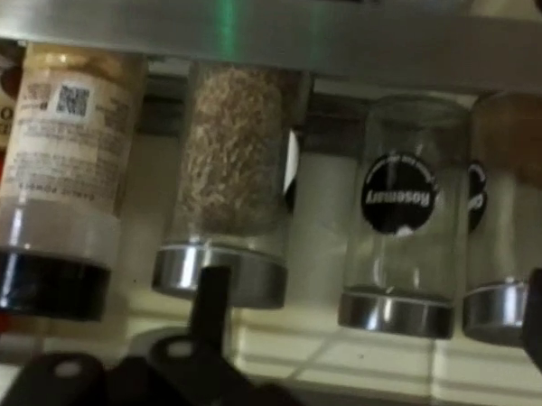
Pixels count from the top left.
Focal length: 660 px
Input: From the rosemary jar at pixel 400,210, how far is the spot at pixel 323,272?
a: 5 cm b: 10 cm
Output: a
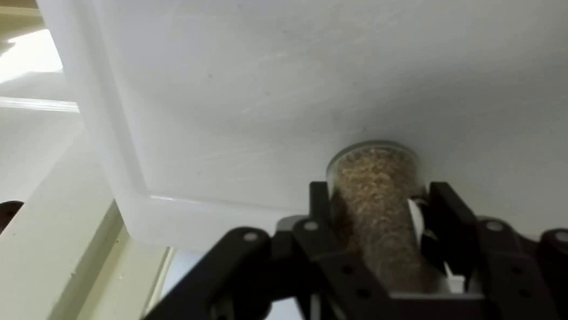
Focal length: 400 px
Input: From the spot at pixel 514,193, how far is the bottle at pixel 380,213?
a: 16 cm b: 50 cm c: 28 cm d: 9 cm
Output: d
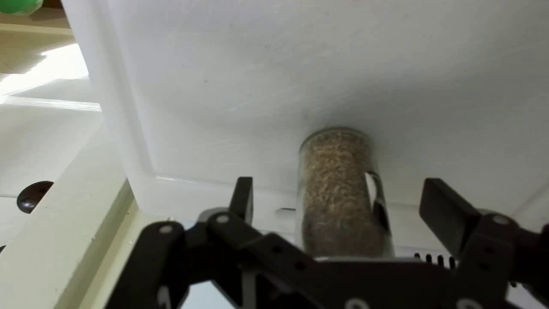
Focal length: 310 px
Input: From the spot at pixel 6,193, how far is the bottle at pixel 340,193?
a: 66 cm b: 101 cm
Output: a
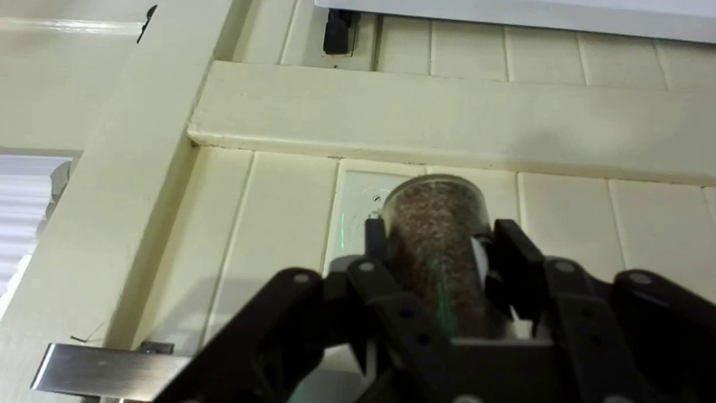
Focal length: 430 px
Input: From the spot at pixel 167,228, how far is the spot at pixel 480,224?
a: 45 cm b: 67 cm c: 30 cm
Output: c
